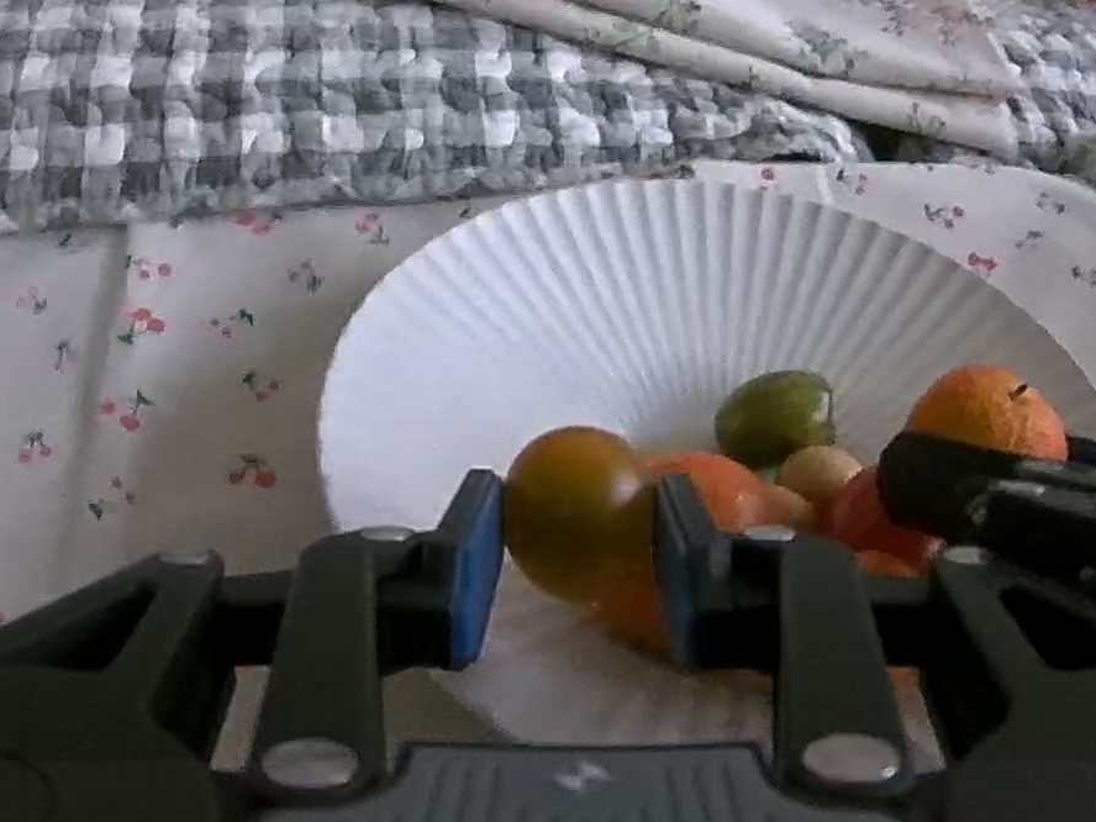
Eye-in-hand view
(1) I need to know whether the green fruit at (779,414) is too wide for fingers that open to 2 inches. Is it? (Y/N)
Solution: N
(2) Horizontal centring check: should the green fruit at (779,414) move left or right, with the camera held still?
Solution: left
